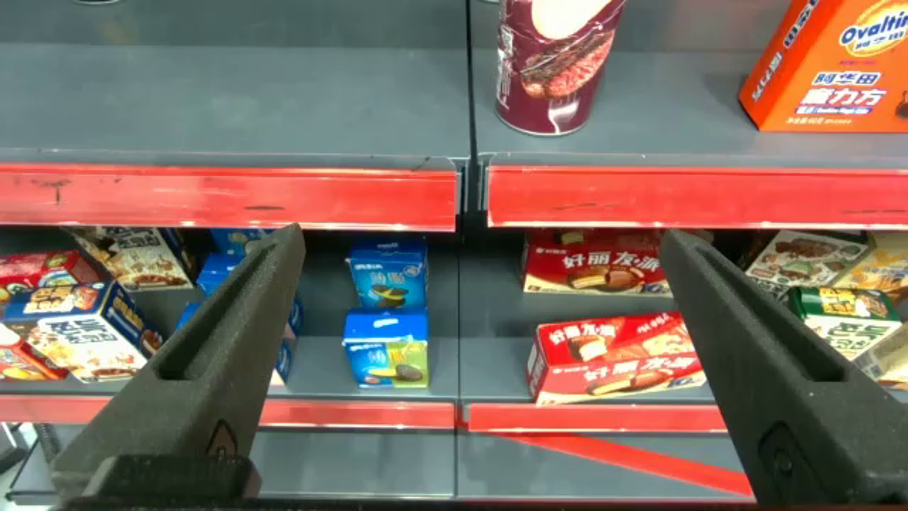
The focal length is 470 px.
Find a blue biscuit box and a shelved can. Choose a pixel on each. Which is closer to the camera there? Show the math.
Blue biscuit box: at (389, 267), depth: about 55.3 cm
Shelved can: at (556, 33), depth: about 26.0 cm
Compare the depths: 26.0 < 55.3
Closer: shelved can
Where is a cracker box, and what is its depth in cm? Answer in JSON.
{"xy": [827, 83], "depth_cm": 27.0}
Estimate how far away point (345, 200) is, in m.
0.312
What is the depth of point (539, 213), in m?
0.297
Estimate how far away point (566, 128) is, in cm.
30.0
